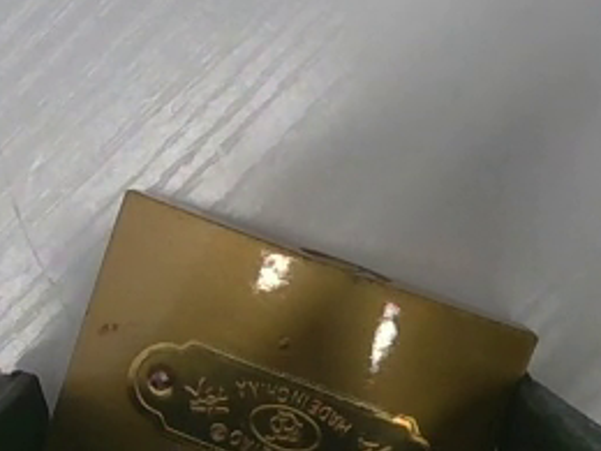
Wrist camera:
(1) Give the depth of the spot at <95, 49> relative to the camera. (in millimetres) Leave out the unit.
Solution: 149
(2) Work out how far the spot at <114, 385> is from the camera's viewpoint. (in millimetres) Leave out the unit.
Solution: 136
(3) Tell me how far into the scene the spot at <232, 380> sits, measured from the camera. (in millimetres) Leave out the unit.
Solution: 135
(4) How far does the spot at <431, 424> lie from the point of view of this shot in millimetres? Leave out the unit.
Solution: 136
